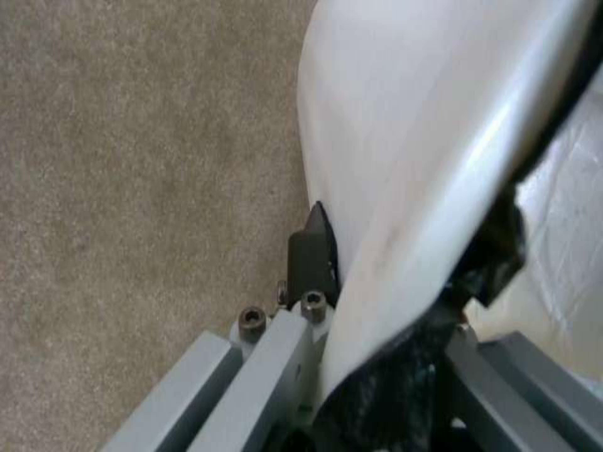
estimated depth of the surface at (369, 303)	0.071 m.
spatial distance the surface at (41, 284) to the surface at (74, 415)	0.091 m.
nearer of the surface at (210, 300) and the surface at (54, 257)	The surface at (54, 257).
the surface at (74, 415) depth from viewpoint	0.268 m.
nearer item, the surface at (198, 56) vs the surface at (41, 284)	The surface at (41, 284).
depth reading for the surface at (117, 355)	0.286 m.
